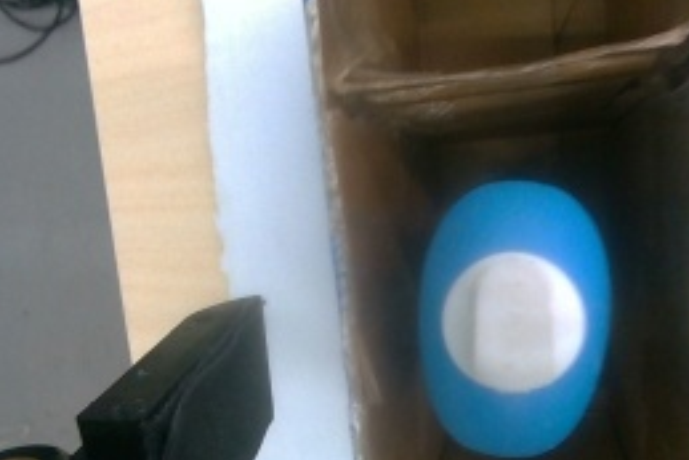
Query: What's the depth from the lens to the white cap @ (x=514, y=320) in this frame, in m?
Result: 0.141m
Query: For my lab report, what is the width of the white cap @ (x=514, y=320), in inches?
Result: 1.3in
